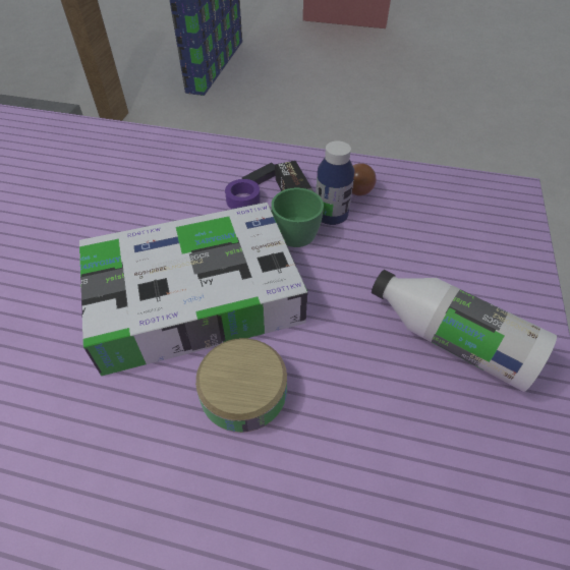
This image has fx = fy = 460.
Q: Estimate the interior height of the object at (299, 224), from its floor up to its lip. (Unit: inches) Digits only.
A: 1.6
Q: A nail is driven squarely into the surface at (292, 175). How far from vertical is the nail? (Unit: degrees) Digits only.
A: 0
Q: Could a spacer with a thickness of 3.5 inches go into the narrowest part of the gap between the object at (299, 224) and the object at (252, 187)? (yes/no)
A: no
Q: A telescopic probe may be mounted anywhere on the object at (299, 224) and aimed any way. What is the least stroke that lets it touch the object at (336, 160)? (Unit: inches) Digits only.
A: 0.3
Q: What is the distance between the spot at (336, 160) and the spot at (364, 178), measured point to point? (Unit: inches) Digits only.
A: 3.4
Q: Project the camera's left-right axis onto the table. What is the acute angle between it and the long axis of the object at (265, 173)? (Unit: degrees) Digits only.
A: 41
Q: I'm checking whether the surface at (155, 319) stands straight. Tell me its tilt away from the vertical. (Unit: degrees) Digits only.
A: 90
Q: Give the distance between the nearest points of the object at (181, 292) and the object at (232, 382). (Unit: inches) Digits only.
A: 0.7
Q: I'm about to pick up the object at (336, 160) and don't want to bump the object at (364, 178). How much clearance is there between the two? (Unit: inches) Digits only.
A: 0.6
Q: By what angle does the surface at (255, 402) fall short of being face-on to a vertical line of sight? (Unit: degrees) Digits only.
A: 0
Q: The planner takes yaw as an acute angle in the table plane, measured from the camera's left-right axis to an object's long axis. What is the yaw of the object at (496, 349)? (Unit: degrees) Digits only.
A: 36
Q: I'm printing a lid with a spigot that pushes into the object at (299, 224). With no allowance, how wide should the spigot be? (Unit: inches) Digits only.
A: 2.3
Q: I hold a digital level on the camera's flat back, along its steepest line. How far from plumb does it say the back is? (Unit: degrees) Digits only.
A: 50
